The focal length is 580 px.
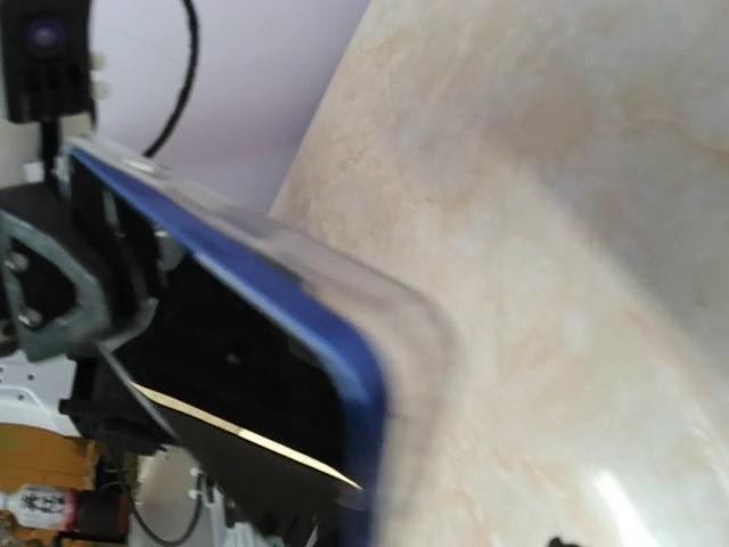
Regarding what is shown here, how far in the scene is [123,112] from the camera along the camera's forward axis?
55.9 cm

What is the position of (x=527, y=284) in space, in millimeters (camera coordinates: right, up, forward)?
(73, -4, 246)

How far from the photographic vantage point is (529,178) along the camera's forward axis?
260mm

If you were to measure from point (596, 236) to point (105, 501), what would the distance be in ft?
3.136

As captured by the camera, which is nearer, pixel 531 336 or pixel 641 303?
pixel 641 303

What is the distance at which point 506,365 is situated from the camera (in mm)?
245

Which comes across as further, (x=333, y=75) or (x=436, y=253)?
(x=333, y=75)

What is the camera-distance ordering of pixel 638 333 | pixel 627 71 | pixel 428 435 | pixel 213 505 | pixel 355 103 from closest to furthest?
pixel 638 333 < pixel 627 71 < pixel 428 435 < pixel 355 103 < pixel 213 505

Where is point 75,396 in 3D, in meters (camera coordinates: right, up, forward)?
(-0.230, -0.099, 0.438)

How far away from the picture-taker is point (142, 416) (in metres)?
0.451

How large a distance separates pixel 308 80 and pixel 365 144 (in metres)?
0.187

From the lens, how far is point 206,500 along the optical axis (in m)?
0.552

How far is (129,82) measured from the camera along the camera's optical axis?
54.0 centimetres

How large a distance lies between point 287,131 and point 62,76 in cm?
42.4

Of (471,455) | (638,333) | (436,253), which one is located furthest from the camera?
(436,253)

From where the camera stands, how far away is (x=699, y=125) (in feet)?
0.604

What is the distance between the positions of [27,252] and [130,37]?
40.7cm

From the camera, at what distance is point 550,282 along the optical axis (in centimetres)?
23.4

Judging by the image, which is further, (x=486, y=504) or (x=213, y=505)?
(x=213, y=505)

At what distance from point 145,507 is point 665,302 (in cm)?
84.0

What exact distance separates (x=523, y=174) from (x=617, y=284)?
81mm

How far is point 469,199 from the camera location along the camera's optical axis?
0.298 m

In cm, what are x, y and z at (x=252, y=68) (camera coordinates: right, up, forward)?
(-10.7, 20.5, 55.9)
